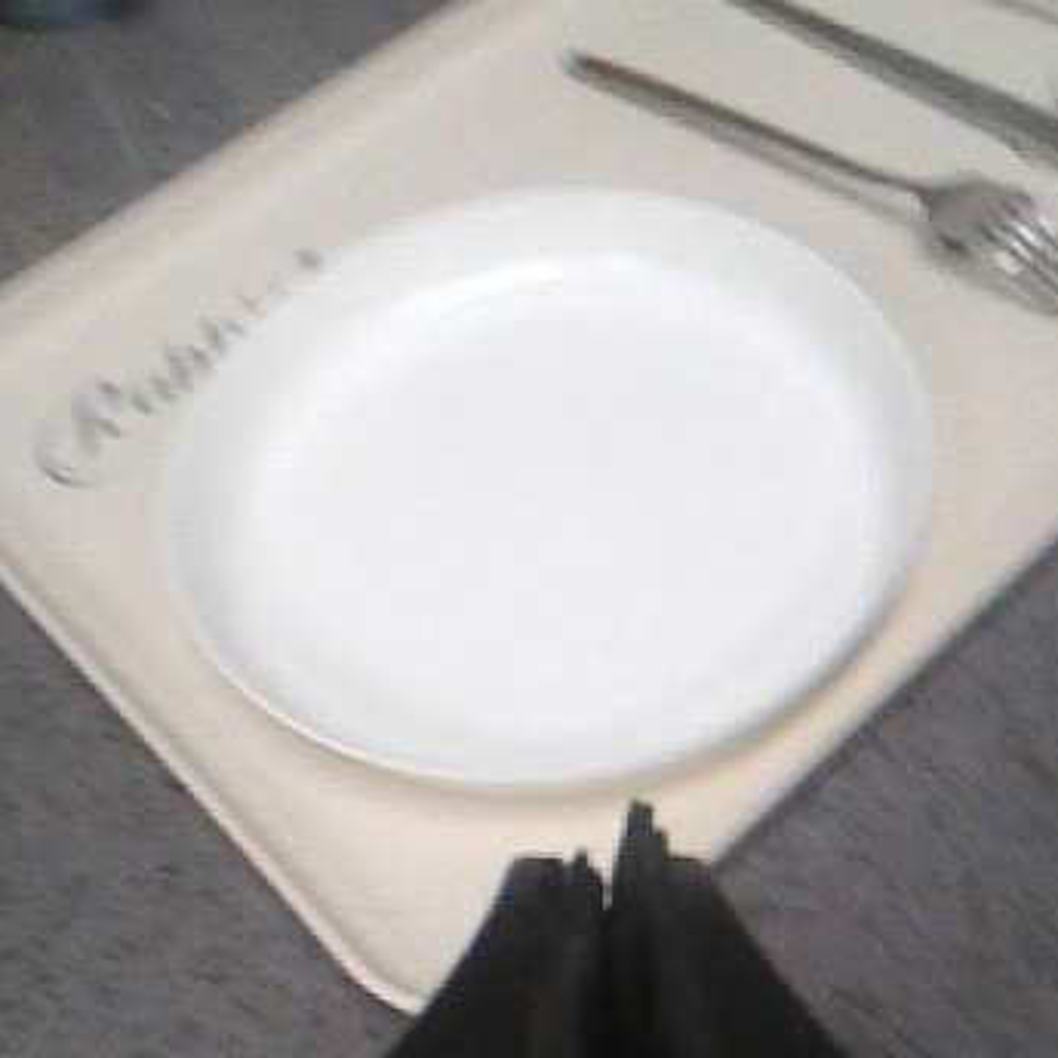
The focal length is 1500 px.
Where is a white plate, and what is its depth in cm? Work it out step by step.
Position in the image: (561, 487)
Endpoints: (194, 630), (900, 348)
Apparent size = √((900 − 194)² + (630 − 348)²) = 760 px
True size ≈ 18.2 cm
Distance = focal length × true size / apparent size = 1500 × 18.2 / 760 = 35.9 cm
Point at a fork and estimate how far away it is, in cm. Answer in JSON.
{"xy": [998, 241], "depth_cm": 40.9}
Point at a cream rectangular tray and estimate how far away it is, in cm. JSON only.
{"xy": [19, 413], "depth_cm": 42.1}
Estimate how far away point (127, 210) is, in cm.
47.5
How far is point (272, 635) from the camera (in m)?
0.354
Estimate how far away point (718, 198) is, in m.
0.441
